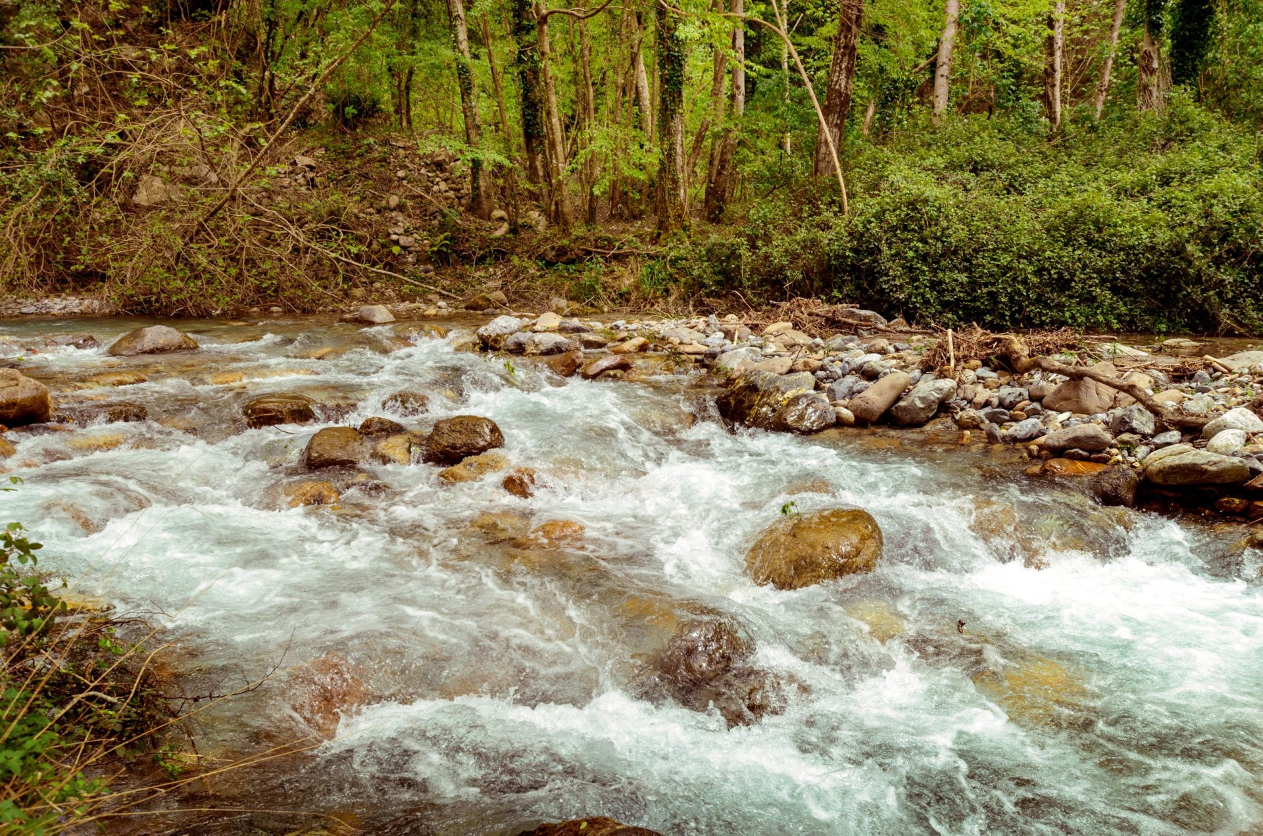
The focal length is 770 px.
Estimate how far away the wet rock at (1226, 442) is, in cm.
581.2
